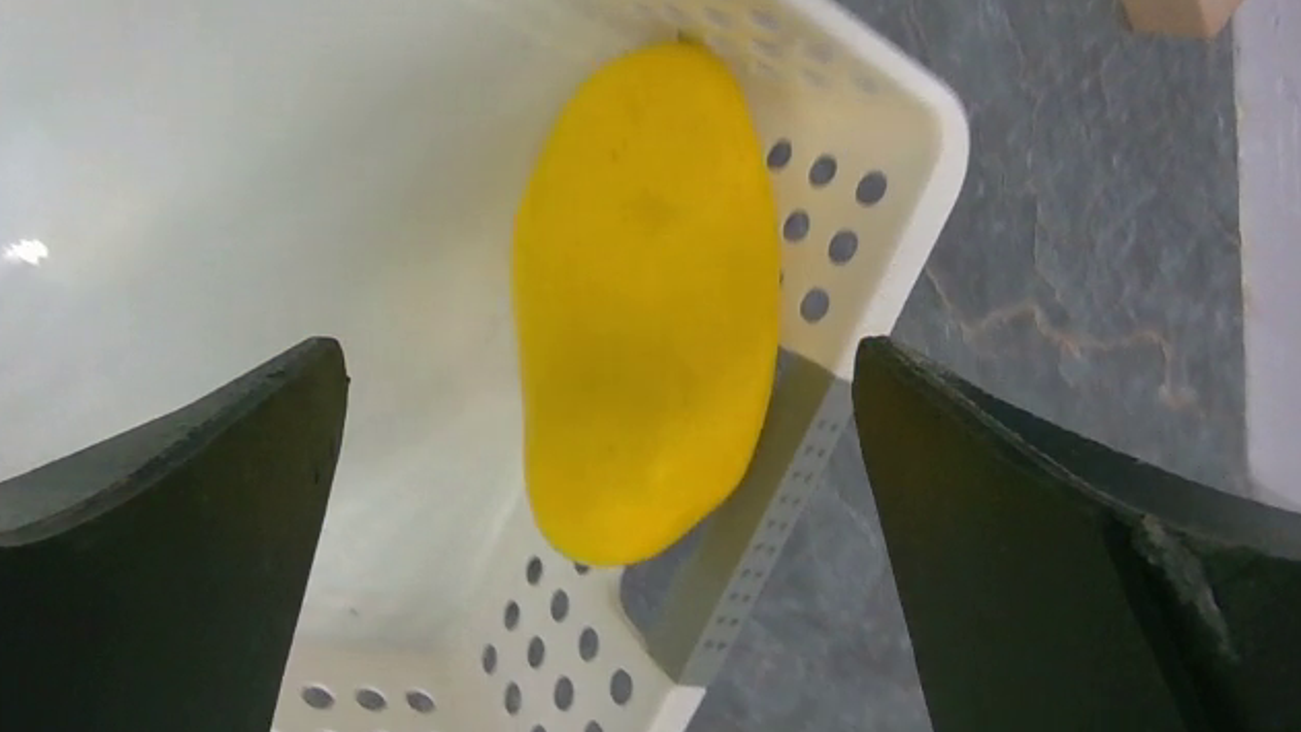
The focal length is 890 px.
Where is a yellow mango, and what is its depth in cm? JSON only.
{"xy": [646, 217], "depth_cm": 18.4}
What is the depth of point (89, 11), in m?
0.179
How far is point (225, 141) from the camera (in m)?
0.197
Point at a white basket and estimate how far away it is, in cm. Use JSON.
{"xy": [184, 5], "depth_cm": 18.6}
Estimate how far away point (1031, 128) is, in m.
0.326
